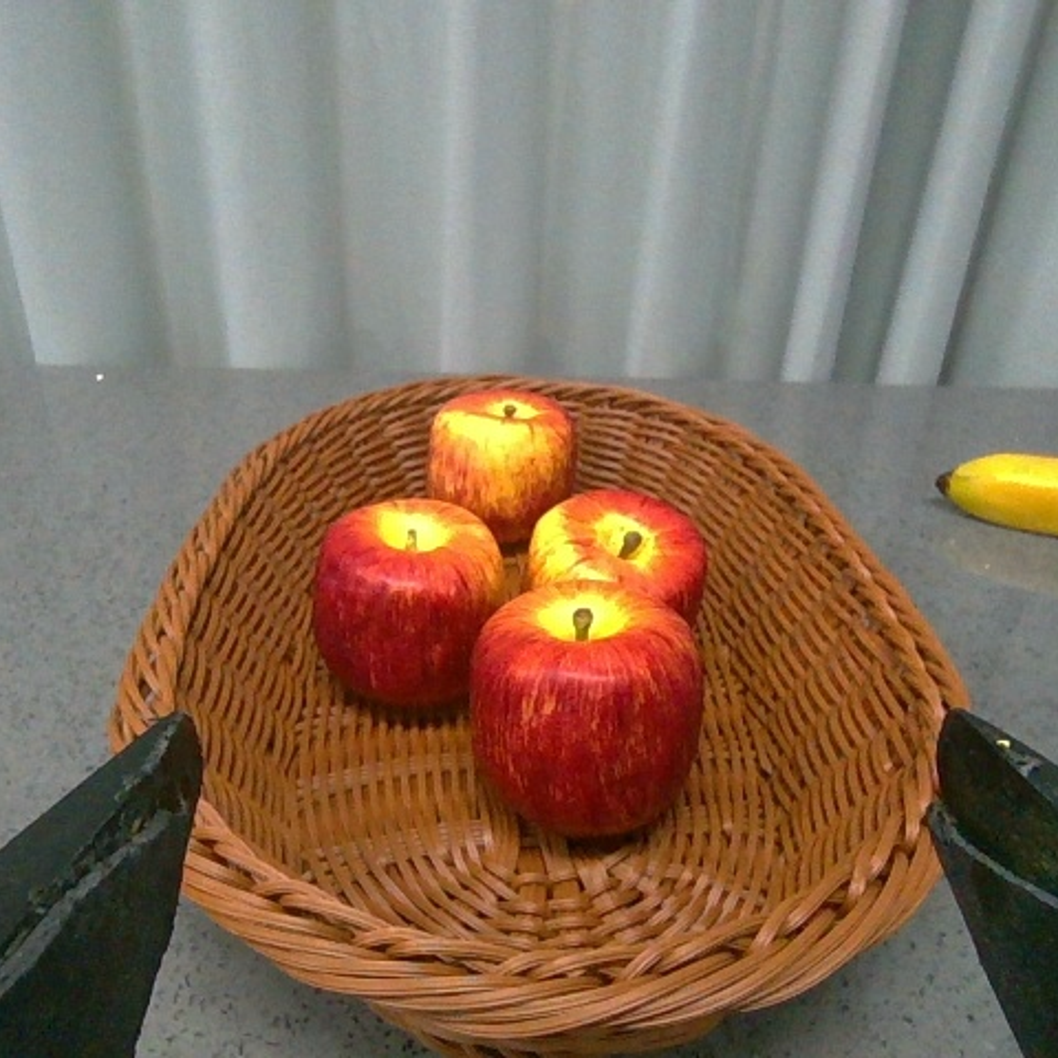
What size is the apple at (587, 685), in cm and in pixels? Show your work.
Physical size ≈ 7.3 cm
Edge pixels: (587, 580), (587, 838)
Size in pixels = 838 - 580 = 258 px
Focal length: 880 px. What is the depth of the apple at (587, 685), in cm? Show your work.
Distance from the camera = focal length * physical size / size in pixels = 880 * 7.3 / 258 = 24.9 cm
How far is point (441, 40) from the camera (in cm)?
56.0
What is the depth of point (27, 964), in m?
0.07
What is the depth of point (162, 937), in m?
0.09
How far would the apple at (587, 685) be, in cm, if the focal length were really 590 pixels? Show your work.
Distance from the camera = focal length * physical size / size in pixels = 590 * 7.3 / 258 = 16.7 cm
